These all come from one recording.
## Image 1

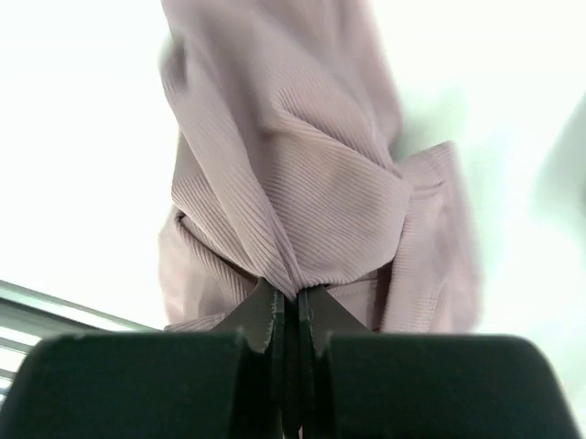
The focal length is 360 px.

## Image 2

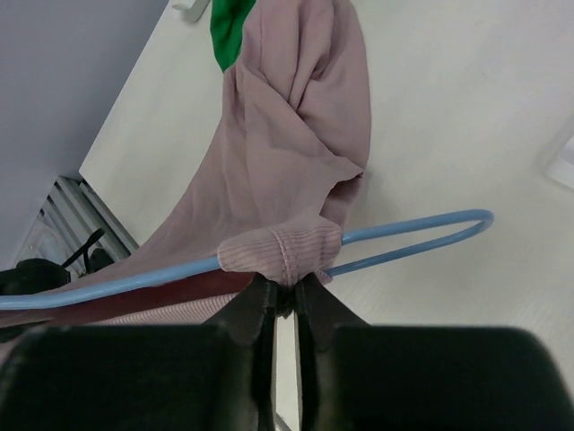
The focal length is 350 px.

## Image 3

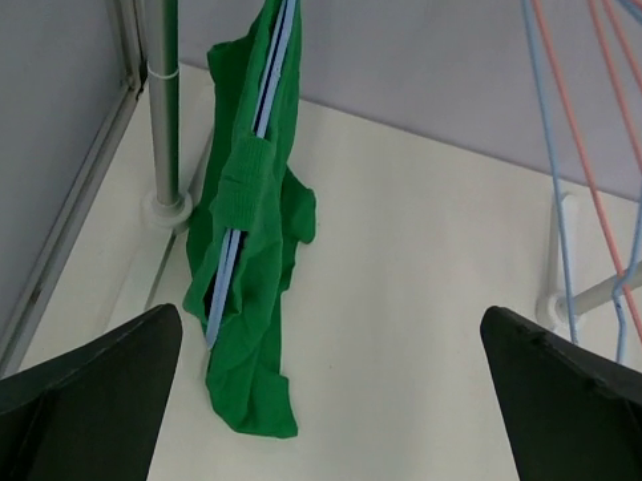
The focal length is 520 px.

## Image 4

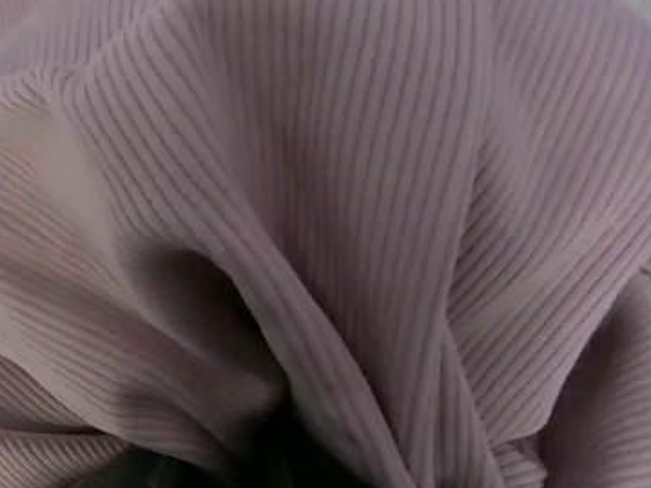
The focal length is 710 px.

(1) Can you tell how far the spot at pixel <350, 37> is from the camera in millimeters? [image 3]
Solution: about 627 millimeters
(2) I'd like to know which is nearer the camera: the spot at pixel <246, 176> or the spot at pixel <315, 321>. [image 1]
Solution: the spot at pixel <315, 321>
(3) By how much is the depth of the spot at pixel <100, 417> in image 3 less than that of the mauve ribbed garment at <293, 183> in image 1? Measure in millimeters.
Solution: 63 millimeters
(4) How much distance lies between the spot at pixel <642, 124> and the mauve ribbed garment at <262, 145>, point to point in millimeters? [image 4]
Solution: about 57 millimeters
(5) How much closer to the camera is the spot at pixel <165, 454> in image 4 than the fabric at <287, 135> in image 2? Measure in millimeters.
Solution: 233 millimeters
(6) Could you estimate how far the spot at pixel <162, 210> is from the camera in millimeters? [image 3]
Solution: about 589 millimeters
